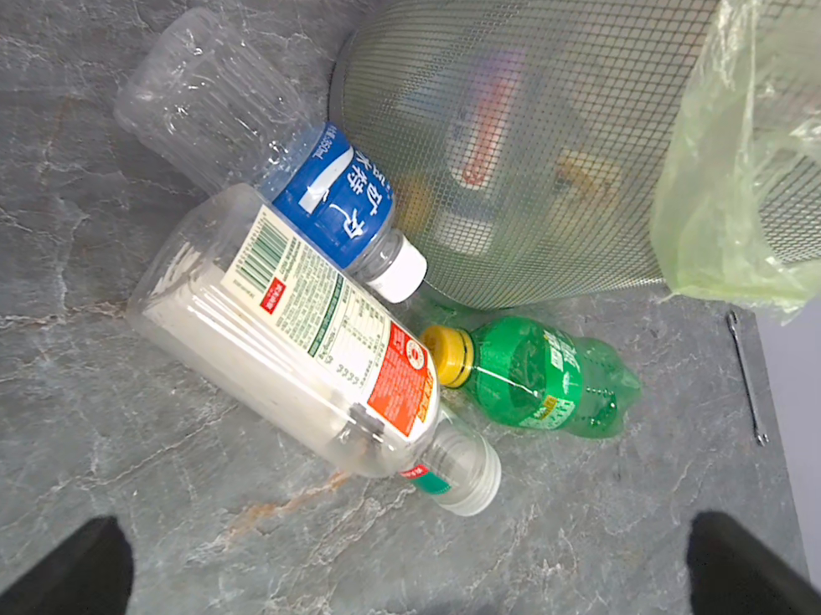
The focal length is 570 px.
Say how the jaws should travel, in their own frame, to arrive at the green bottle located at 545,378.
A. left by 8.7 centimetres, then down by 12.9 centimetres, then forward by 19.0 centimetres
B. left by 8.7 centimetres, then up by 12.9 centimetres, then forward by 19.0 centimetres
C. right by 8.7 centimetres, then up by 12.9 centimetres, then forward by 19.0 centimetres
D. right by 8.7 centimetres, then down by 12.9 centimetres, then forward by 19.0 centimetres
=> D. right by 8.7 centimetres, then down by 12.9 centimetres, then forward by 19.0 centimetres
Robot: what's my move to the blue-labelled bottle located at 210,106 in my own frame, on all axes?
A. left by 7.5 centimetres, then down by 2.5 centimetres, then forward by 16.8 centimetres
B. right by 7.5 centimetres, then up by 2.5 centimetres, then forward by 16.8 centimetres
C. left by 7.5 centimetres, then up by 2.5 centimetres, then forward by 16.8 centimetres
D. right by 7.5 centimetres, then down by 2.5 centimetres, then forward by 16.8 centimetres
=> C. left by 7.5 centimetres, then up by 2.5 centimetres, then forward by 16.8 centimetres
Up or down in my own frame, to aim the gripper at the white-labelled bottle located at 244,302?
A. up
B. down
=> B. down
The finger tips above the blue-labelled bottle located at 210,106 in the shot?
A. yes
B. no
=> B. no
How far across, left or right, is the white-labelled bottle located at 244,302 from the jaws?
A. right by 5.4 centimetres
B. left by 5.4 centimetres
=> B. left by 5.4 centimetres
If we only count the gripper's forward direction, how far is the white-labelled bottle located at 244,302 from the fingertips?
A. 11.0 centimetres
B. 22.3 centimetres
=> A. 11.0 centimetres
